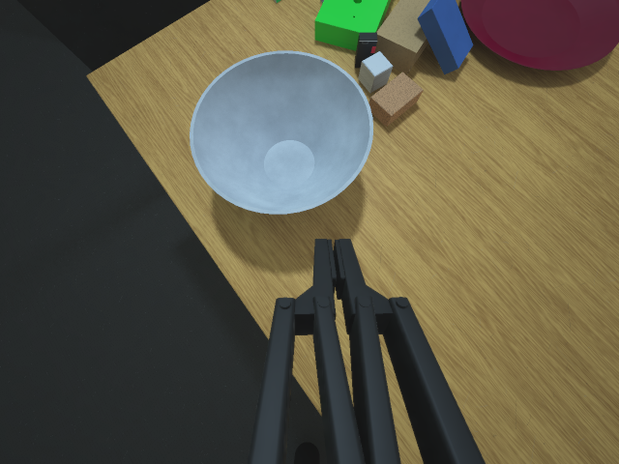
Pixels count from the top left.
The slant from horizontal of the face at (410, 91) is 1 degree.
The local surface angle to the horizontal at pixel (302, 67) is 64 degrees.
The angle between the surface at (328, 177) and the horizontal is 51 degrees.
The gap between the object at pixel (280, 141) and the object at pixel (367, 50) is 4.6 inches.
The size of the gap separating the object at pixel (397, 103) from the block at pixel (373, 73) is 0.5 inches.
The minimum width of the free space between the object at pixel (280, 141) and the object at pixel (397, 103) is 3.2 inches.
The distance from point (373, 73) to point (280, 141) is 7.3 inches.
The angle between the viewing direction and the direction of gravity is 12 degrees.
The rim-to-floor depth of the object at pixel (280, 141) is 3.7 inches.
